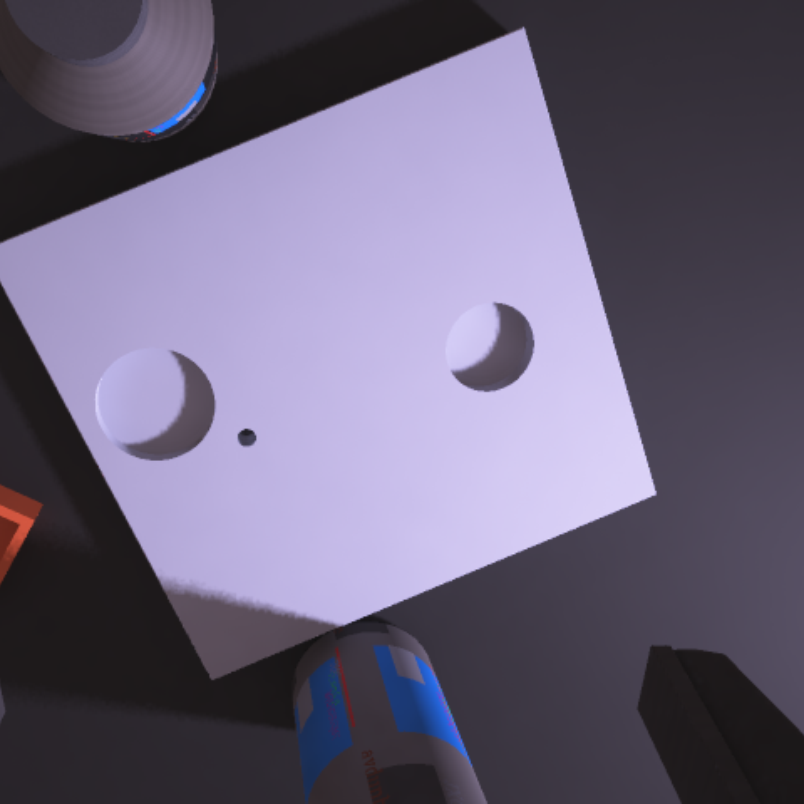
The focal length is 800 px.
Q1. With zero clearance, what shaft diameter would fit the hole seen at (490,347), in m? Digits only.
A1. 0.04

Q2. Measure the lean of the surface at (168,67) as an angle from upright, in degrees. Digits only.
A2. 35

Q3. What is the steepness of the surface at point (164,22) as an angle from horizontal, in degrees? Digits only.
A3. 55

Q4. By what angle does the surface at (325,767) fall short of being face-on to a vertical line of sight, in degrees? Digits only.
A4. 90

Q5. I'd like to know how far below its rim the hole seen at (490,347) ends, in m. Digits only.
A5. 0.01

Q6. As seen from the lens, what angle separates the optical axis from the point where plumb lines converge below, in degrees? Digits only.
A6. 20

